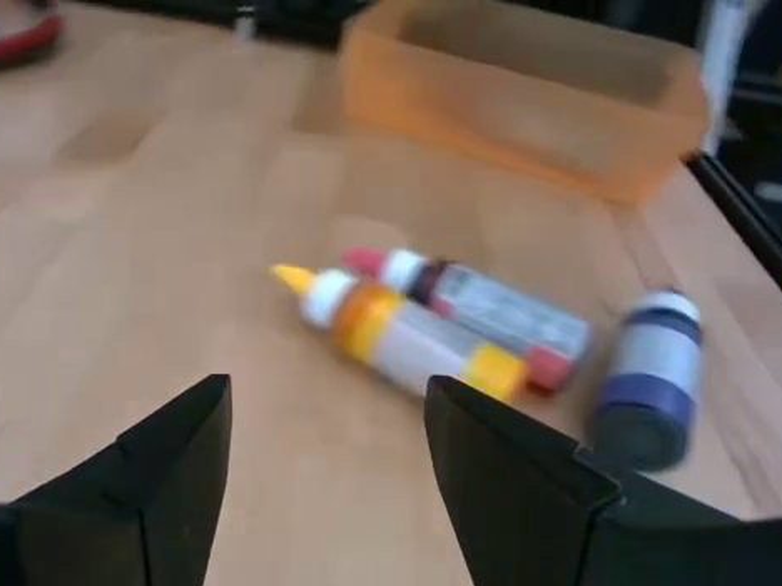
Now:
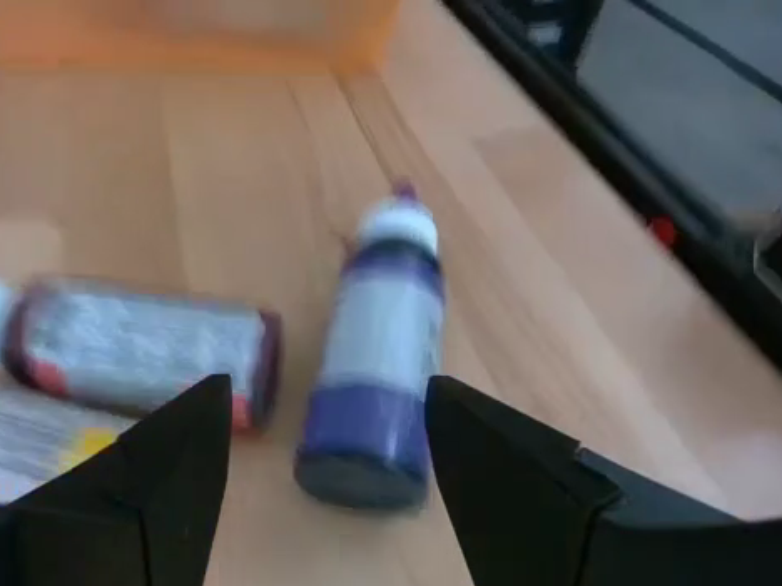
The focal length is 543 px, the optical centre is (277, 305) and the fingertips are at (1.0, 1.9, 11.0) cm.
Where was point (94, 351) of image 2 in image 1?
[481, 306]
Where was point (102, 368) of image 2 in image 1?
[485, 317]
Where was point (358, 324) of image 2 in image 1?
[650, 348]
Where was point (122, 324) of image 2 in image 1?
[504, 298]
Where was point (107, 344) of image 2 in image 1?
[491, 306]
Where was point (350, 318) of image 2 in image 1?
[642, 343]
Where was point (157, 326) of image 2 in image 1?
[526, 306]
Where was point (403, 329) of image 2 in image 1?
[682, 359]
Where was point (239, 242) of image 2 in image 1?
[536, 286]
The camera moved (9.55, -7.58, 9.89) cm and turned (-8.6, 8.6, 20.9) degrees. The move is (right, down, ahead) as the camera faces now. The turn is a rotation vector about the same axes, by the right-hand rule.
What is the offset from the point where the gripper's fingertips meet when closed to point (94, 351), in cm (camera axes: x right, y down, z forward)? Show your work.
In image 1: (481, 306)
Lens distortion: small
Without the rotation = (481, 306) rotated by (8.6, -8.6, -20.9) degrees = (370, 170)
Disparity in x = 370 - 94 = 276 px
Pixels from centre = 370 - 277 = 93 px
Depth = (focal length · move right - pixels from centre · move ahead) / disparity = (543 · 9.55 - 93 · 9.89) / 276 = (5185.65 - 919.77) / 276 = 4265.88 / 276 = 15.5 cm
Right of the camera = (x - centre x) · depth / focal length = (94 - 277) · 15.5 / 543 = -5.2 cm
Down from the camera = (y - centre y) · depth / focal length = (351 - 305) · 15.5 / 543 = 1.3 cm
From the fingertips = (right, down, depth) - fingertips = (-5.2, 1.3, 15.5) - (1.0, 1.9, 11.0) = (-6.2, -0.6, 4.5) cm
Would the fingertips close on that exact spot? no
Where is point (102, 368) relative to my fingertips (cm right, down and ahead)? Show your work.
In image 1: (485, 317)
Lens distortion: small
Without the rotation = (485, 317) rotated by (8.6, -8.6, -20.9) degrees = (377, 179)
Disparity in x = 377 - 102 = 275 px
Pixels from centre = 377 - 277 = 100 px
Depth = (focal length · move right - pixels from centre · move ahead) / disparity = (543 · 9.55 - 100 · 9.89) / 275 = (5185.65 - 989) / 275 = 4196.65 / 275 = 15.3 cm
Right of the camera = (x - centre x) · depth / focal length = (102 - 277) · 15.3 / 543 = -4.9 cm
Down from the camera = (y - centre y) · depth / focal length = (368 - 305) · 15.3 / 543 = 1.8 cm
From the fingertips = (right, down, depth) - fingertips = (-4.9, 1.8, 15.3) - (1.0, 1.9, 11.0) = (-5.9, -0.1, 4.3) cm
Would the fingertips close on that exact spot? no
